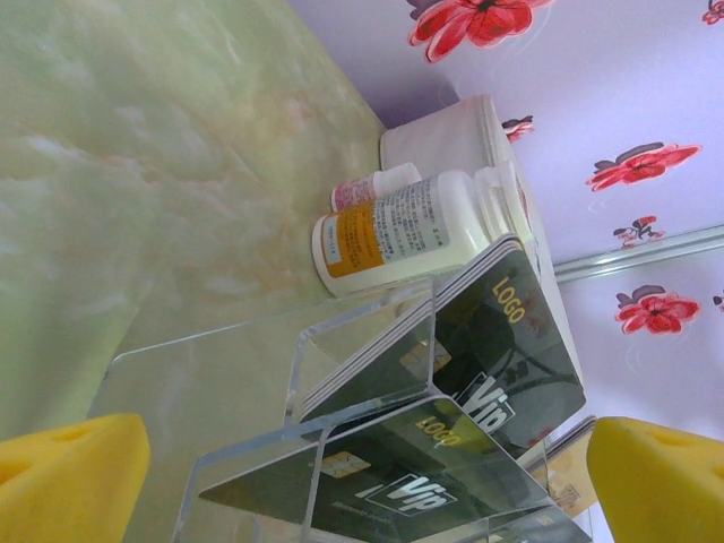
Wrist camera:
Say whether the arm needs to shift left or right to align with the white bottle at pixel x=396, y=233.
right
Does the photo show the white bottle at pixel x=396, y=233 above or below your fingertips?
above
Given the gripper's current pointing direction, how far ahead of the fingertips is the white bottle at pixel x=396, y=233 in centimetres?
around 13 centimeters
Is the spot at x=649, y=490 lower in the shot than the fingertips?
yes
